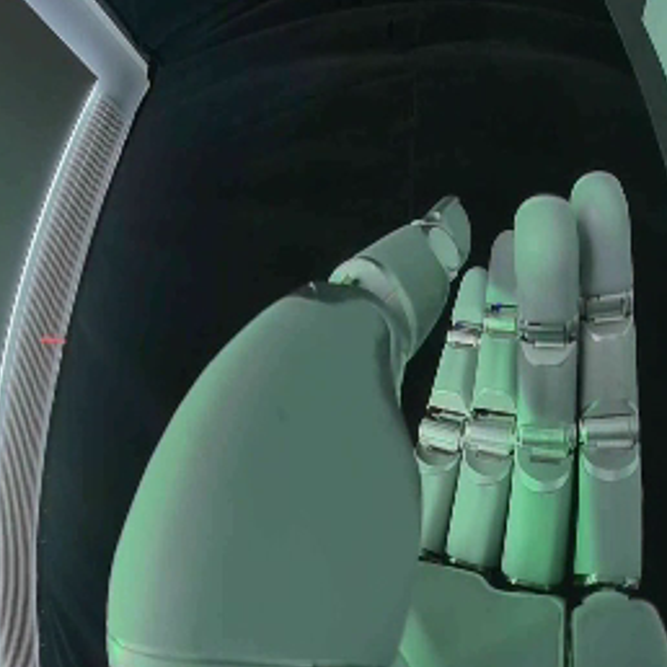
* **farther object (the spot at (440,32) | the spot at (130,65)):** The spot at (130,65).
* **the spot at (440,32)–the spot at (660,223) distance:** 0.60 m.
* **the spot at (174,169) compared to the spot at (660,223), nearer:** The spot at (660,223).
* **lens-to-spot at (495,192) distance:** 0.55 m.
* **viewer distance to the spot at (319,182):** 0.74 m.
